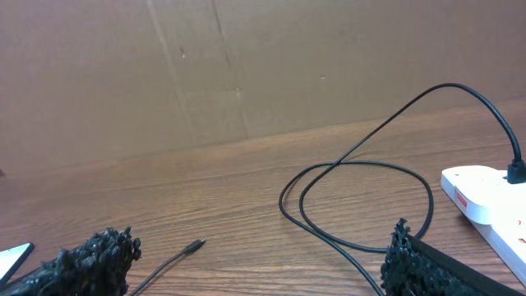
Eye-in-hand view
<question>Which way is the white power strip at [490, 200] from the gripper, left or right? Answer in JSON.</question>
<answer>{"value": "right"}</answer>
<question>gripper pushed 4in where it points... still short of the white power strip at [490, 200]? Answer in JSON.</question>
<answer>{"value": true}</answer>
